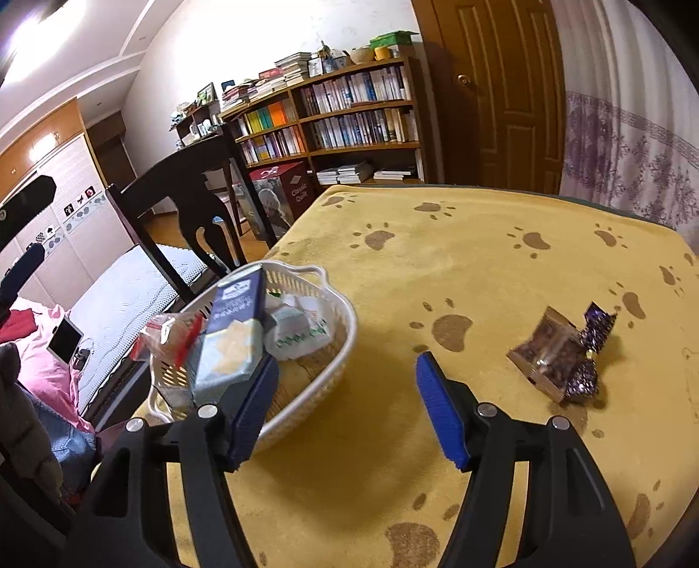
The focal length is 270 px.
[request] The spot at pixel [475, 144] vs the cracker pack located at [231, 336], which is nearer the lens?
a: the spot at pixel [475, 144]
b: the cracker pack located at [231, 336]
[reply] b
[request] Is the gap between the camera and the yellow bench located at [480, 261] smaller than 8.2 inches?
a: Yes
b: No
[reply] b
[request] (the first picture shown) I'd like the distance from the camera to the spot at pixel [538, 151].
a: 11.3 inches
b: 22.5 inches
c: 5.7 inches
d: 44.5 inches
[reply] d
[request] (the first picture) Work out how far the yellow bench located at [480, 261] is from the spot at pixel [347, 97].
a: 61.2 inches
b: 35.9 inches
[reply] a
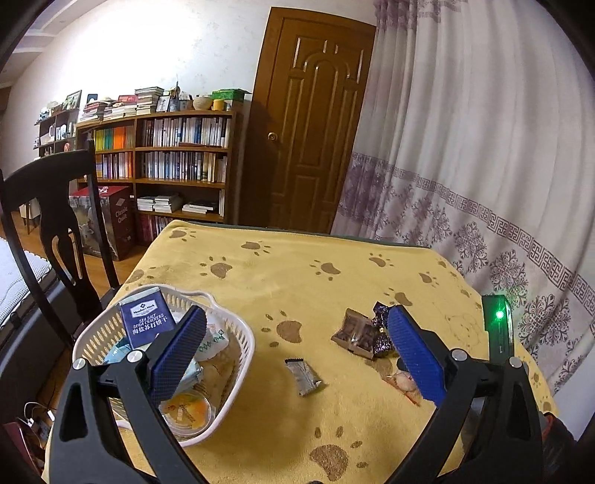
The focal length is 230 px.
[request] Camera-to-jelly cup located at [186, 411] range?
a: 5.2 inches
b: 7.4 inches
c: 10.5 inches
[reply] a
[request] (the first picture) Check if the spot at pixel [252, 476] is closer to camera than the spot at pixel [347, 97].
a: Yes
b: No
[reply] a
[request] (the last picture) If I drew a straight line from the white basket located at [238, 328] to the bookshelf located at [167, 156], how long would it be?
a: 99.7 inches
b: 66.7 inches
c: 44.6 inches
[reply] b
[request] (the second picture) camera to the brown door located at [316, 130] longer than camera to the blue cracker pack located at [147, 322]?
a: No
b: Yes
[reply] b
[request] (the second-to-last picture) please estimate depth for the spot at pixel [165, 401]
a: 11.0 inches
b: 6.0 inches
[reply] b
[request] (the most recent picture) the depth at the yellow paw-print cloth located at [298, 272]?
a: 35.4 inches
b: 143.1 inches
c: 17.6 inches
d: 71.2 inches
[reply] c
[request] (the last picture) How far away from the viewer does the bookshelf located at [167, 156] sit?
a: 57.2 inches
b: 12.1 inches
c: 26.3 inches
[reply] a
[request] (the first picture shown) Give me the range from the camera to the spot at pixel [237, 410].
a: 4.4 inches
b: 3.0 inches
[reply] b
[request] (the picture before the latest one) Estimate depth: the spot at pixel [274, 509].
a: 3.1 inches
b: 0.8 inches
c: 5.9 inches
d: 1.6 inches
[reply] c
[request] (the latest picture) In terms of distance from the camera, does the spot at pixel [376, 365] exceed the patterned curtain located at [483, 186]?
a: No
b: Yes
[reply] a
